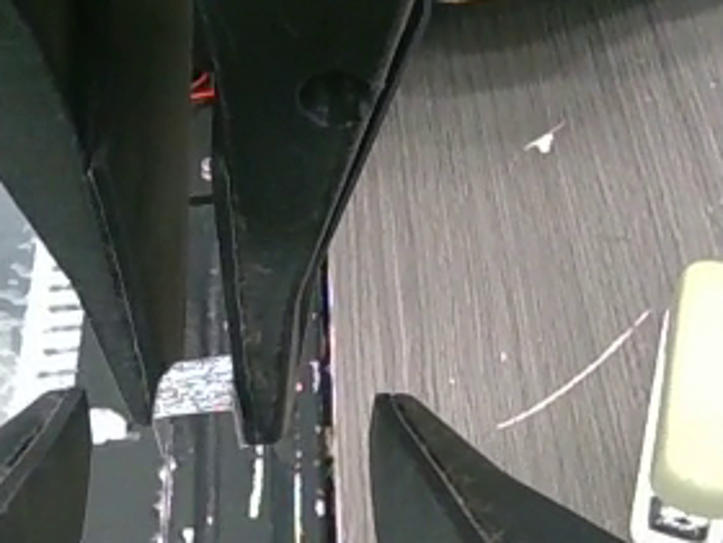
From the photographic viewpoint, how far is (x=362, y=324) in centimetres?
42.2

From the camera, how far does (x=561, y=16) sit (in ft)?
1.693

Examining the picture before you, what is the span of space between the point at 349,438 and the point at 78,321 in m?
0.129

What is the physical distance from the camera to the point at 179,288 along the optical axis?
0.166m

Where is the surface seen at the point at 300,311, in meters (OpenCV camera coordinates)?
(-0.009, 0.006, 0.146)

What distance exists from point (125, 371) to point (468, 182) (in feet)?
1.058

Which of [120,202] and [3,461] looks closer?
[3,461]

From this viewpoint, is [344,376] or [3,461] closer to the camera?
[3,461]

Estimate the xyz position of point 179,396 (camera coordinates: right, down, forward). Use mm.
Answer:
(-31, 21, 167)

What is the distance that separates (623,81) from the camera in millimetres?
489

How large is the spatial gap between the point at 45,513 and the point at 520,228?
350mm

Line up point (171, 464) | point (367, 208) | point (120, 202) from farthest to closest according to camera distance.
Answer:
1. point (367, 208)
2. point (171, 464)
3. point (120, 202)

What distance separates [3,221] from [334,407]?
0.184 metres

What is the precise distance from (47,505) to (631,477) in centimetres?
30.0

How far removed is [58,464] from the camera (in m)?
0.122

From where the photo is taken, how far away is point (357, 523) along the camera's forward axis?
0.373m

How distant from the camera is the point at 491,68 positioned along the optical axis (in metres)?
0.500

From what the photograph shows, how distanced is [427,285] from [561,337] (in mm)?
58

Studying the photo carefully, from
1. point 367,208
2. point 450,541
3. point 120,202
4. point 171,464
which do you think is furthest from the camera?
point 367,208

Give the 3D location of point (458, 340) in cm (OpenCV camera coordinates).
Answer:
(3.8, 2.8, 41.5)

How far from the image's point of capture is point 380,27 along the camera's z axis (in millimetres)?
98

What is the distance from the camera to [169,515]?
0.376 meters
